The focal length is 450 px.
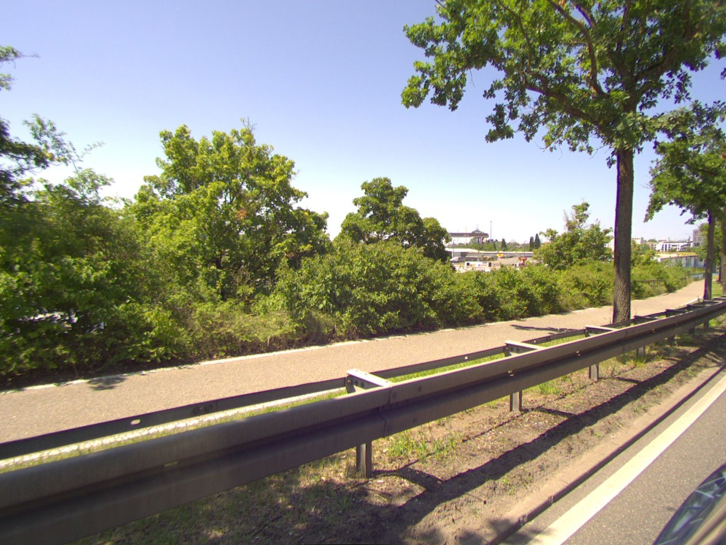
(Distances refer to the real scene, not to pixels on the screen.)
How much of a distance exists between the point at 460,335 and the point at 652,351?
3.03 meters

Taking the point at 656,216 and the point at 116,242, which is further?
the point at 656,216

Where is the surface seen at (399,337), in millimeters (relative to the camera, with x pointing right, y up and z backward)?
(629, -1095, -7905)

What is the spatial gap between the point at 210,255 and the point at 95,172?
410cm

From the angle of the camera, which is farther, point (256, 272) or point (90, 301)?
point (256, 272)

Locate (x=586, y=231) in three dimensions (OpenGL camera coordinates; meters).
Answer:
(12.05, 2.14, -24.75)

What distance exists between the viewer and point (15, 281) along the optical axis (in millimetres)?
4792

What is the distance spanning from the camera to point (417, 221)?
16.8m

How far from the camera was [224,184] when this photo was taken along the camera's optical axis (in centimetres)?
899

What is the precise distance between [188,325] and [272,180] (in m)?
4.34

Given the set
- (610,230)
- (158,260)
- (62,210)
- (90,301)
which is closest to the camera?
(90,301)

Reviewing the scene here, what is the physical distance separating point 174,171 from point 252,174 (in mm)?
1708

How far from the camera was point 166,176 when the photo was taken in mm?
9950

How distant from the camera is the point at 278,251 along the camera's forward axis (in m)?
8.61

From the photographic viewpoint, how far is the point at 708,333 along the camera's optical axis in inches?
386

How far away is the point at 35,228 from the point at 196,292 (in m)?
2.21

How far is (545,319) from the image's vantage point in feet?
38.0

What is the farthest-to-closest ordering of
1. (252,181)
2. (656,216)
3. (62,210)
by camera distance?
1. (656,216)
2. (252,181)
3. (62,210)

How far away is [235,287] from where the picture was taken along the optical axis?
8.48 meters

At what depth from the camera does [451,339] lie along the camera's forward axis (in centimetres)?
798

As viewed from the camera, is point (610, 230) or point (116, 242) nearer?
point (116, 242)

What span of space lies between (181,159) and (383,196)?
9.57 meters

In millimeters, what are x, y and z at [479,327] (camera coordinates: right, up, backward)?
(2485, -1116, -9701)
